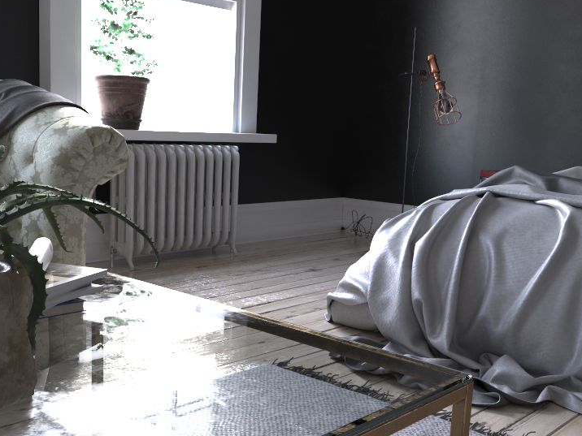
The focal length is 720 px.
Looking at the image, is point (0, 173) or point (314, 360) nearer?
point (314, 360)

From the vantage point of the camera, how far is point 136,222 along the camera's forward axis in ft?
16.1

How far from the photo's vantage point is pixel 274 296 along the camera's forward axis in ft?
13.6

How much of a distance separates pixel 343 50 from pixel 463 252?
4.06 metres

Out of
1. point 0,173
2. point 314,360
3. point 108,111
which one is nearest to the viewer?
point 314,360

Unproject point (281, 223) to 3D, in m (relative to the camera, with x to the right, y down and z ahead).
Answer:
(-0.08, 0.05, 6.33)

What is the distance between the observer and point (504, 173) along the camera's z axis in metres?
3.78

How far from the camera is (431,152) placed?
6.36m

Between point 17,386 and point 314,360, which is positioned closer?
point 17,386

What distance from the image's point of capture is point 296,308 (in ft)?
12.8

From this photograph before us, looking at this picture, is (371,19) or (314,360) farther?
(371,19)

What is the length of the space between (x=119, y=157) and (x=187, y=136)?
6.92ft

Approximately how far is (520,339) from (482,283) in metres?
0.28

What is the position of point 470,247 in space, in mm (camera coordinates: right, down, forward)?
(767, 127, 3130)

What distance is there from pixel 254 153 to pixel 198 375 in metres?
4.96

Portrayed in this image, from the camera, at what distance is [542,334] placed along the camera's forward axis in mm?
2825

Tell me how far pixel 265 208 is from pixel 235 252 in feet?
2.79

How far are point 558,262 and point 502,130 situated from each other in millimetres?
3233

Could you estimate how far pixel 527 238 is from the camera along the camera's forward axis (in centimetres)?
304

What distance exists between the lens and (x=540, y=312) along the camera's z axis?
9.32 ft

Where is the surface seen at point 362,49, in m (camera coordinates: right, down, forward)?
(0.66, -1.55, 6.77)

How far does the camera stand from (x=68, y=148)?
2.83 m

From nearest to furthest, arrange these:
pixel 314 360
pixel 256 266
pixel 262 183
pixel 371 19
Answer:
pixel 314 360 < pixel 256 266 < pixel 262 183 < pixel 371 19
